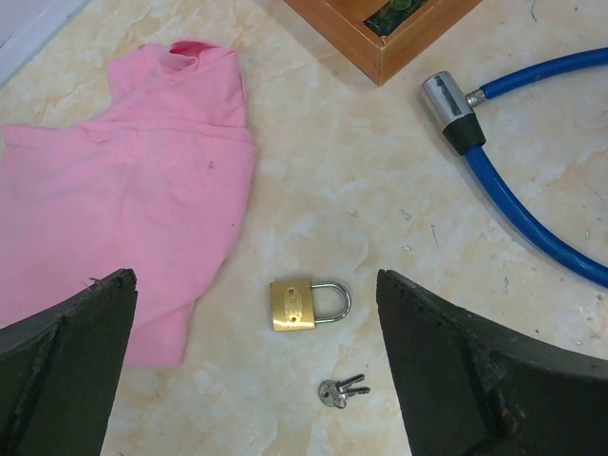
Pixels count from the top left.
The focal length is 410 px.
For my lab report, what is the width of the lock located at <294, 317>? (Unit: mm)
35
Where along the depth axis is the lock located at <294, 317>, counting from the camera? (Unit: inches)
12
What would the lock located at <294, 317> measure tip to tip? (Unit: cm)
6
